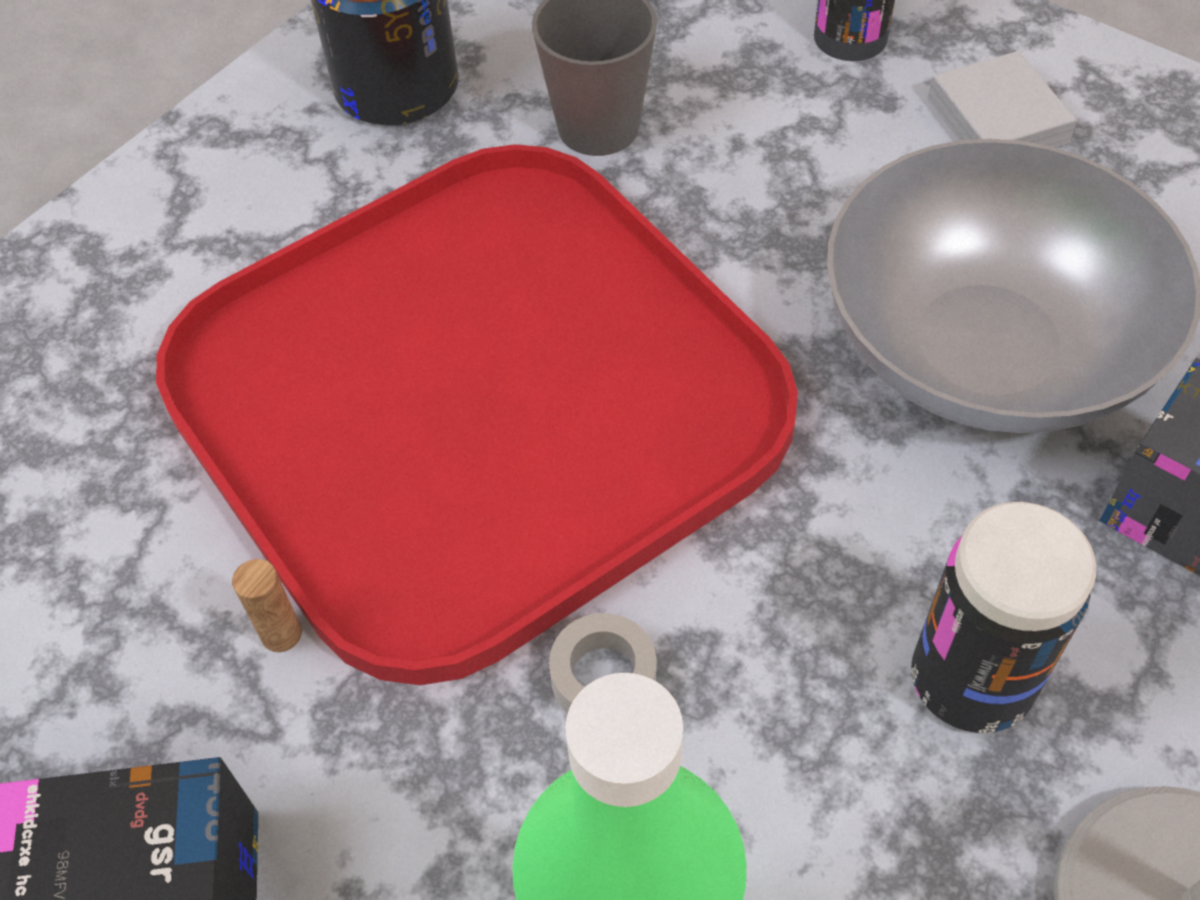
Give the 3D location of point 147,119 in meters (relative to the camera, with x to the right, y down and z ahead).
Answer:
(-0.601, -0.439, 1.836)

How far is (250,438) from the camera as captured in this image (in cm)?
77.1

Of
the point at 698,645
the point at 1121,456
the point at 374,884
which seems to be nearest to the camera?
the point at 374,884

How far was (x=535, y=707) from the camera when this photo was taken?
2.231 ft

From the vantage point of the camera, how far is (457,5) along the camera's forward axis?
0.98 meters

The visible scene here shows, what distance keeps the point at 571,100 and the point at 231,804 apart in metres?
0.47

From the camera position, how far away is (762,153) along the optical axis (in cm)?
88.8

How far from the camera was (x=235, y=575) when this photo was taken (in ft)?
2.16

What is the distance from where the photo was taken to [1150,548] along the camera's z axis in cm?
71.8

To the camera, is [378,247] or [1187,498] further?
[378,247]

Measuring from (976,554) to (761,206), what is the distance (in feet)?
1.14

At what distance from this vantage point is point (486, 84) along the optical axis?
93.2 centimetres

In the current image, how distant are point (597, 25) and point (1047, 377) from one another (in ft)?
1.16

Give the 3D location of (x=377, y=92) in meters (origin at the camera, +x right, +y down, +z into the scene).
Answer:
(-0.142, -0.228, 0.881)

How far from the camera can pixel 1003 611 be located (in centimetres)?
56.8

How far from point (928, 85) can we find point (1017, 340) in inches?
8.68

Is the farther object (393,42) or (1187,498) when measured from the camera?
(393,42)
